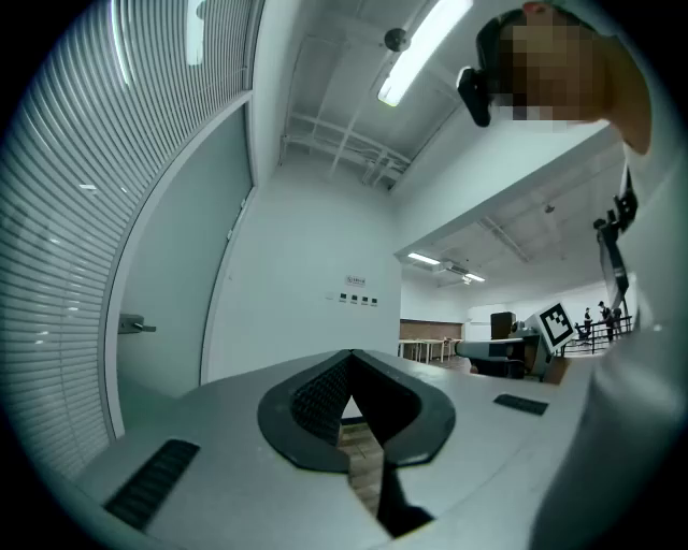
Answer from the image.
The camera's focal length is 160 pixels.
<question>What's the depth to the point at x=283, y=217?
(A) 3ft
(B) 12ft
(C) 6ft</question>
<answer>C</answer>
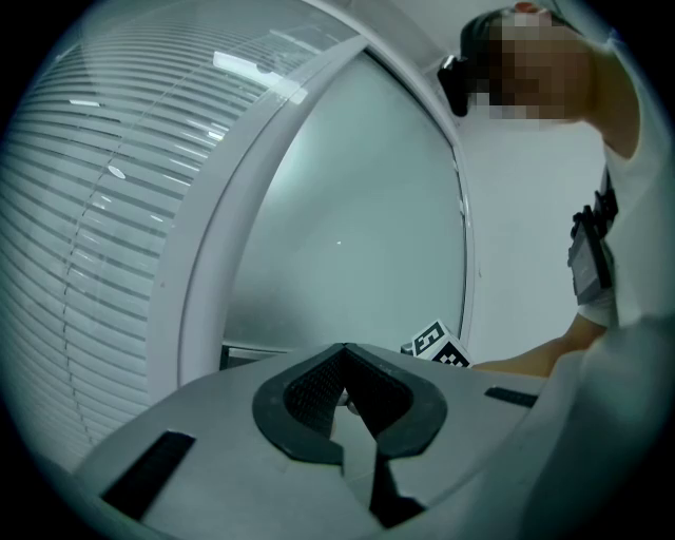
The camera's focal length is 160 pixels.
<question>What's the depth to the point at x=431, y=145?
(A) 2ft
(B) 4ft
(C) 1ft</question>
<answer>A</answer>
